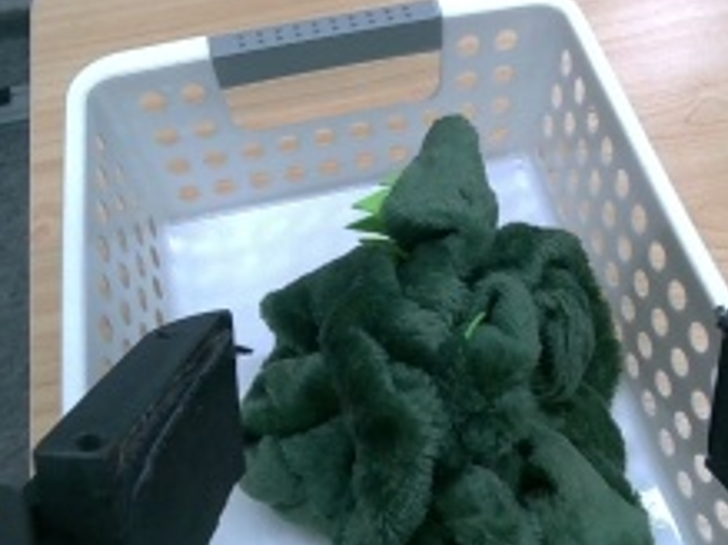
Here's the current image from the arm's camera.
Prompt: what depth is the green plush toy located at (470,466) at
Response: 15.6 centimeters.

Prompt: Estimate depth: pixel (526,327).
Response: 16.6 centimeters.

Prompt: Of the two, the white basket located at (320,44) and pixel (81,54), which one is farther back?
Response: Pixel (81,54).

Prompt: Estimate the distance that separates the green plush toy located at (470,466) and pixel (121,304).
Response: 12.3 centimeters.

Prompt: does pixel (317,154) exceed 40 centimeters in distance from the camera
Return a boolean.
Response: False

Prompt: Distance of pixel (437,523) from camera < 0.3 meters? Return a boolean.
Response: True

